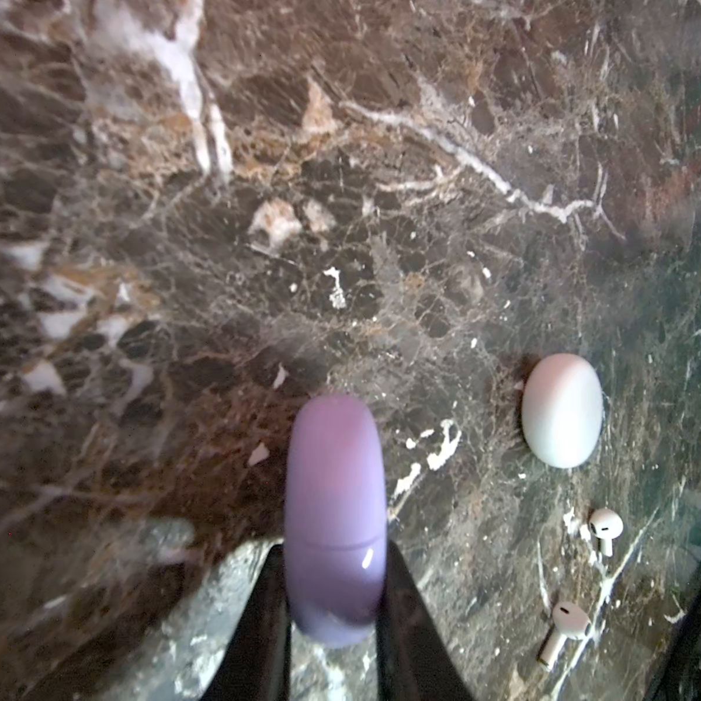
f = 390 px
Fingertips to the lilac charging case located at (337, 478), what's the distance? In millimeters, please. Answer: 25 mm from the fingertips.
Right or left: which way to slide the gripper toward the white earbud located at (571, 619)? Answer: Confirmed: right.
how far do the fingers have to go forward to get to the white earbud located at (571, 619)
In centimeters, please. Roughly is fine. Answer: 6 cm from the fingertips.
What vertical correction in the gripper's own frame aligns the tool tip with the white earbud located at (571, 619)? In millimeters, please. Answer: It's 126 mm down.
